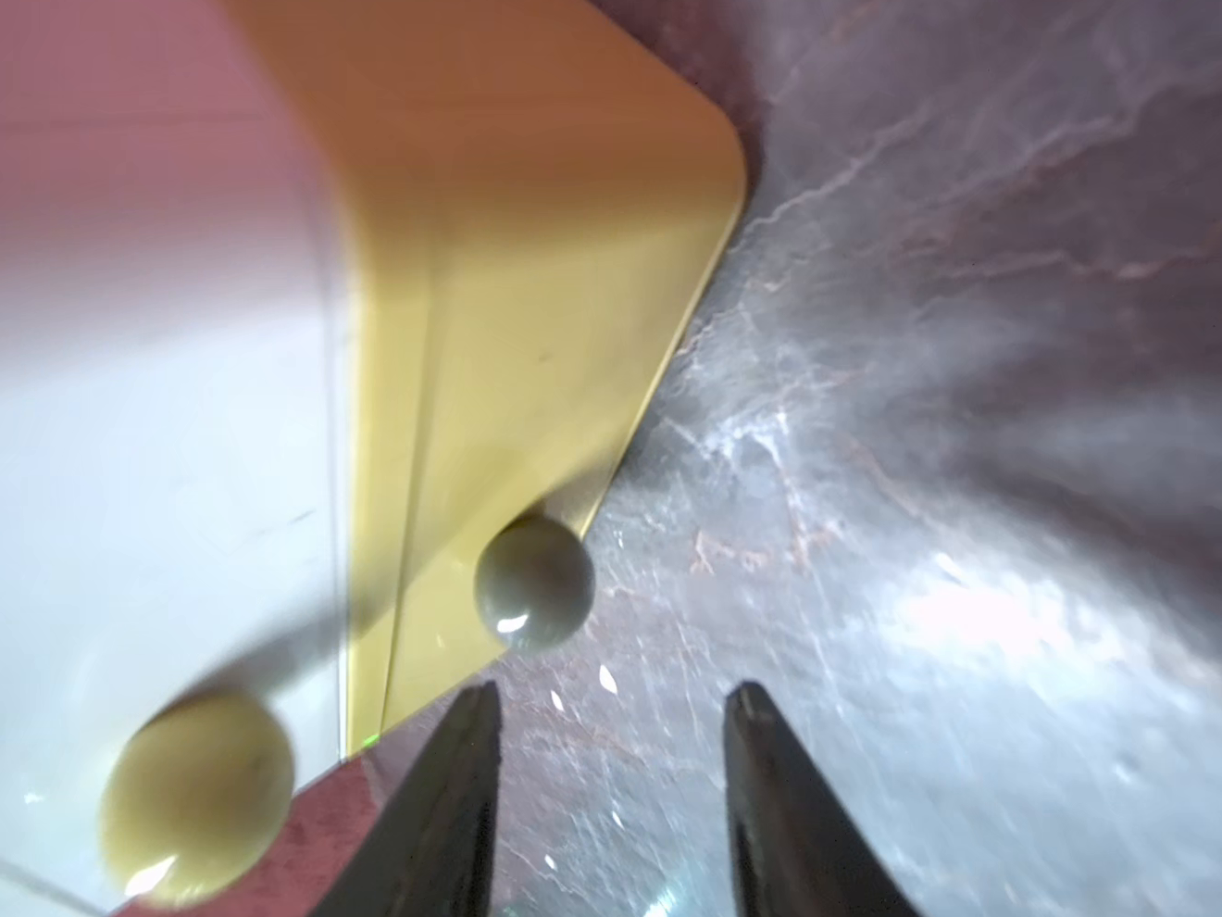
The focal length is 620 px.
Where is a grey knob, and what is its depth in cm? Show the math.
Location: (535, 571)
Opposite edges: (491, 541), (578, 628)
Span in the image = √((578 - 491)² + (628 - 541)²) = 123 px
True span ≈ 2.7 cm
Depth = focal length · true span / span in the image = 620 · 2.7 / 123 = 13.6 cm
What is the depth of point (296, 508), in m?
0.09
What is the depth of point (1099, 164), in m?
0.08
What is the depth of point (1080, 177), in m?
0.08
